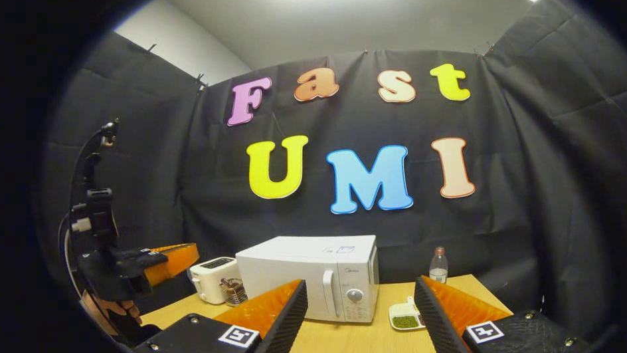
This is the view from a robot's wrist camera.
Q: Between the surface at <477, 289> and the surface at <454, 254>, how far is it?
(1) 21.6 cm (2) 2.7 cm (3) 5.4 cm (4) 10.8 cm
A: (1) 21.6 cm
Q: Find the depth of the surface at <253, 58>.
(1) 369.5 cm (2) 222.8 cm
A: (2) 222.8 cm
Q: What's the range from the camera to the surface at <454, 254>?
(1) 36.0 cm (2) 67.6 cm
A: (2) 67.6 cm
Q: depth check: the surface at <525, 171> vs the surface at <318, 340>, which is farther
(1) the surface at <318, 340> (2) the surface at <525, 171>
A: (2) the surface at <525, 171>
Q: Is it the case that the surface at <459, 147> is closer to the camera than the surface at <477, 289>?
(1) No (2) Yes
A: (1) No
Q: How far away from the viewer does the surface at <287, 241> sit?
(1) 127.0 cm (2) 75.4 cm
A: (2) 75.4 cm
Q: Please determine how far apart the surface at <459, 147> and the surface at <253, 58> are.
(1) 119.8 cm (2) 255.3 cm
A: (2) 255.3 cm
